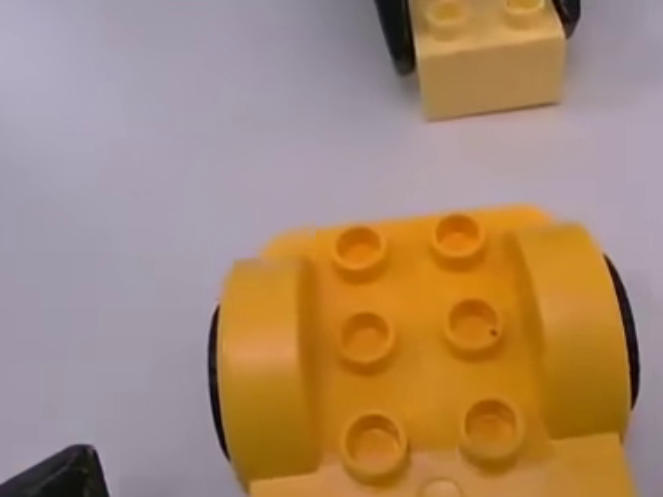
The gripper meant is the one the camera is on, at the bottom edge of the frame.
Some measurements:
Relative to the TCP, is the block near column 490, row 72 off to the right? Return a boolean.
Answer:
True
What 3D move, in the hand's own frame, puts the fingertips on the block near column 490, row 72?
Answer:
1.2 cm to the right, then 3.9 cm up, then 7.9 cm forward
